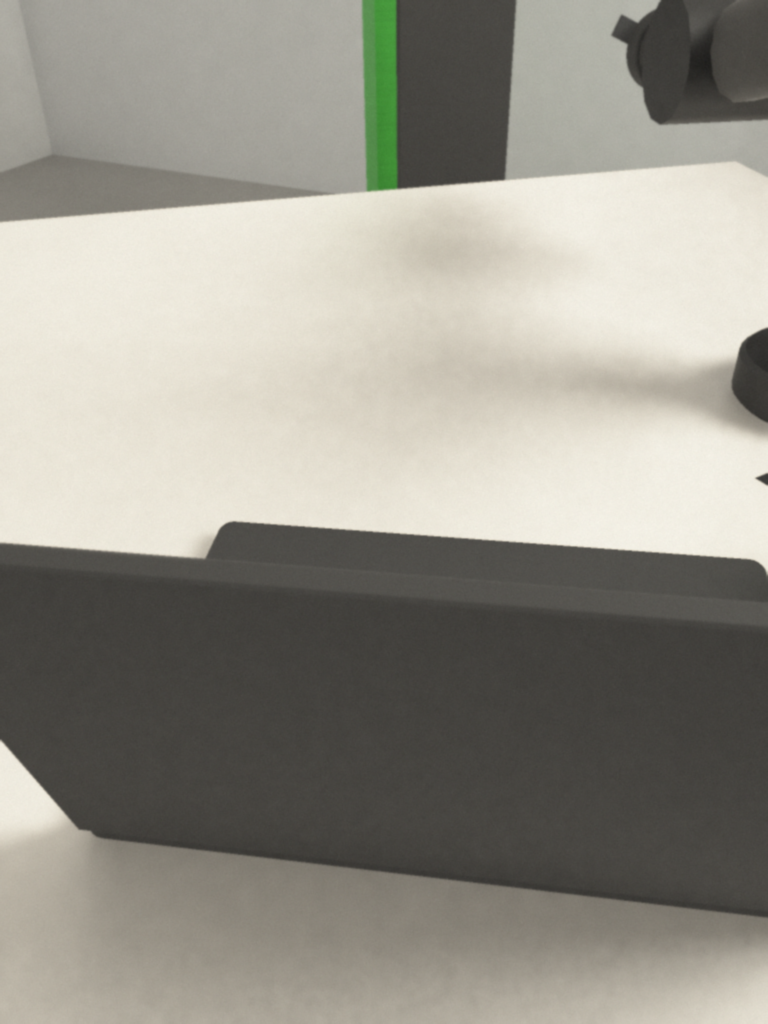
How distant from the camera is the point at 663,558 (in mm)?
503

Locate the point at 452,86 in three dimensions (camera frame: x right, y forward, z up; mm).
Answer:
(137, 1808, 851)

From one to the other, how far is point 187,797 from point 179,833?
4.3 centimetres

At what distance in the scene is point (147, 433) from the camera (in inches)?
25.33

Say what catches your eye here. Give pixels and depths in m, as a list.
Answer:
- laptop (405, 707): 0.248 m

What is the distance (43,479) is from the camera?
1.960ft

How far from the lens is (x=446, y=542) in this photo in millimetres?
517

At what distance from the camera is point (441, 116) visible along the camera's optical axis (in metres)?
1.84

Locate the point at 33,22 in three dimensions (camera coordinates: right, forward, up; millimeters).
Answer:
(-1468, 3785, 2050)

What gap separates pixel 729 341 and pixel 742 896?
52.9cm

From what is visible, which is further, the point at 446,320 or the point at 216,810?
the point at 446,320

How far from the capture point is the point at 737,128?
2823 millimetres

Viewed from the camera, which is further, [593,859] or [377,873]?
[377,873]

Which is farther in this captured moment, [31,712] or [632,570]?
[632,570]

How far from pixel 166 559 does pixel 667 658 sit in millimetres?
121

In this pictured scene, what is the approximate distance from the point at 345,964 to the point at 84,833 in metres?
0.12

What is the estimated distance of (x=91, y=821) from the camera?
14.23 inches

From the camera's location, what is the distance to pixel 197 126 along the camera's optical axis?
369.8 cm
